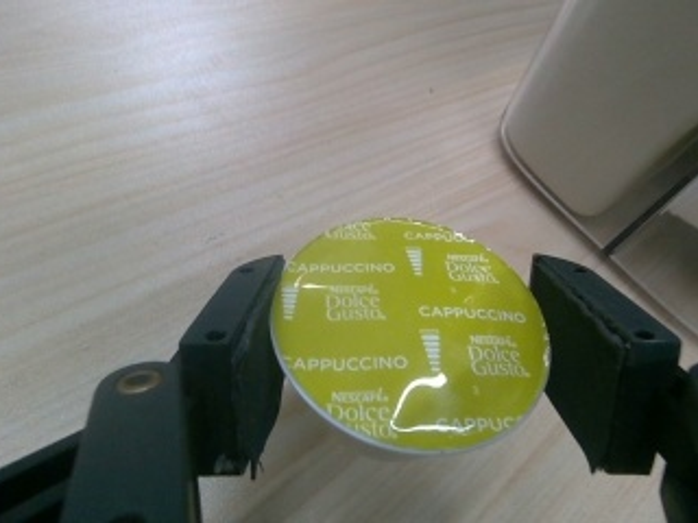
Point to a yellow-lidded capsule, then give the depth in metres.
column 413, row 332, 0.077 meters
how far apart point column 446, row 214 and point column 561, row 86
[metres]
0.063 meters
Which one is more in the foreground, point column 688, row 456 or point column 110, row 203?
point column 688, row 456
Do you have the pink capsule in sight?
no
